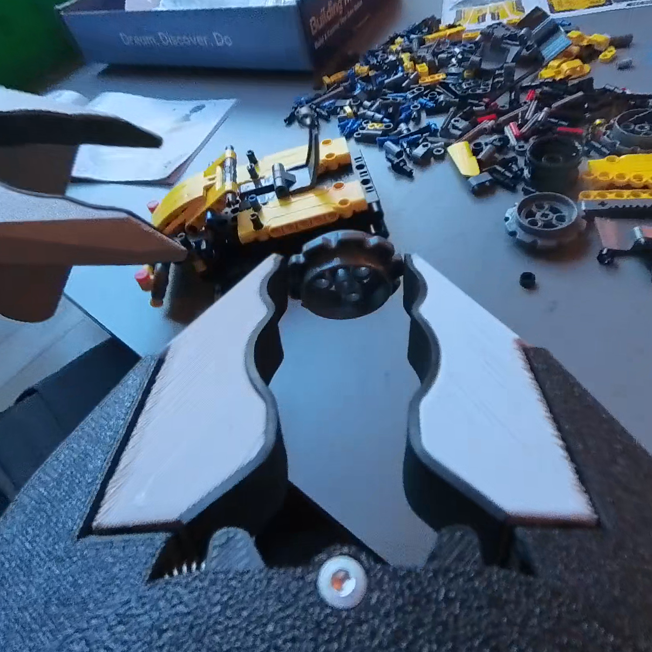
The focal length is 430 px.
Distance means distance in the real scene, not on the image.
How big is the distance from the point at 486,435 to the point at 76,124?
0.22 m

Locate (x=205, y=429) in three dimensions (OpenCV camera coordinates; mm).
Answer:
(-20, 18, 78)

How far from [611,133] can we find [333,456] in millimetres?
250

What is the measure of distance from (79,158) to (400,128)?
0.941 ft

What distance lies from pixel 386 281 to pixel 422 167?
0.602 feet

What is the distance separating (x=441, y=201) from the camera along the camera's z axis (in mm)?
264

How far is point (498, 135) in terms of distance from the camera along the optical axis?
0.29m

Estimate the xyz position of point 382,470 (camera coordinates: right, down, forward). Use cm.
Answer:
(2.4, 5.9, 17.9)

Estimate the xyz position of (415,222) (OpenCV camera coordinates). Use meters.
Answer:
(0.056, -0.063, 0.259)

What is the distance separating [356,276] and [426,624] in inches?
3.85

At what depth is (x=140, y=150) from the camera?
38.4cm

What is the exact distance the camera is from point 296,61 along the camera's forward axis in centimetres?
39.0

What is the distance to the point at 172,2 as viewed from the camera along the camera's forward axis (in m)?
0.46

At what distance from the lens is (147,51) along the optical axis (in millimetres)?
465

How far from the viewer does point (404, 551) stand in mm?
161

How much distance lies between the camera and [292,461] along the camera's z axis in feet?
0.63

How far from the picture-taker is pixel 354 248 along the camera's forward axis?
134 millimetres
